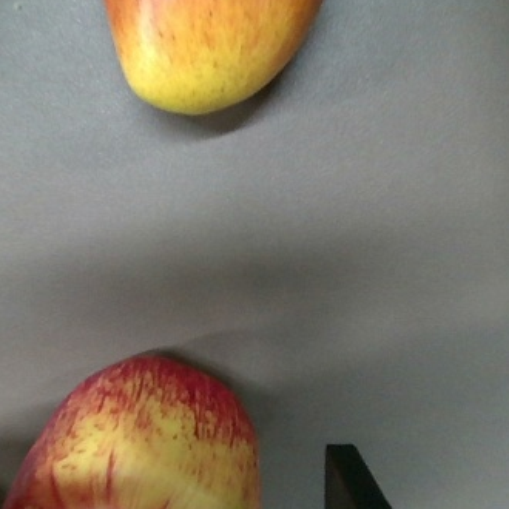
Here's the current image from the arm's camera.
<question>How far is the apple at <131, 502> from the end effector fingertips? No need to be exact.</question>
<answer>About 3 centimeters.</answer>
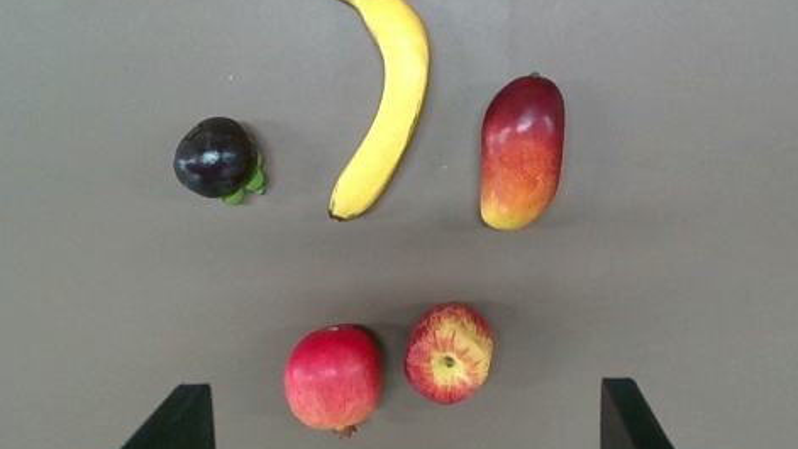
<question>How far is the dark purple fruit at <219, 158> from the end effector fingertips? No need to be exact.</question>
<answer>About 37 centimeters.</answer>
